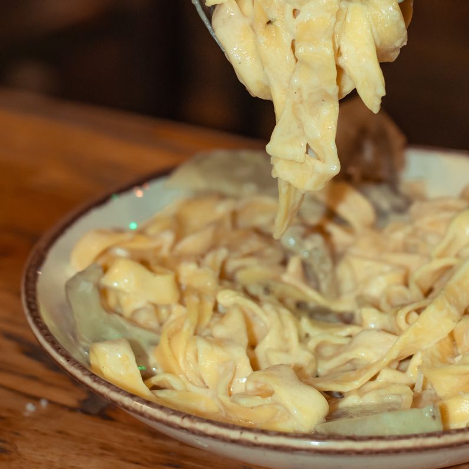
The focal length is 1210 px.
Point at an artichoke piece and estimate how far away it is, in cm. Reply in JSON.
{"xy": [386, 422], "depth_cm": 40.9}
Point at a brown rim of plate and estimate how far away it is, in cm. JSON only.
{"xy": [357, 442], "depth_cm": 38.3}
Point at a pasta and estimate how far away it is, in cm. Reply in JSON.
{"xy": [349, 307], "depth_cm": 52.5}
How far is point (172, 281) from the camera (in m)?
0.50
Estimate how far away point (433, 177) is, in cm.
60.7
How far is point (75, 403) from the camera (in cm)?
47.7
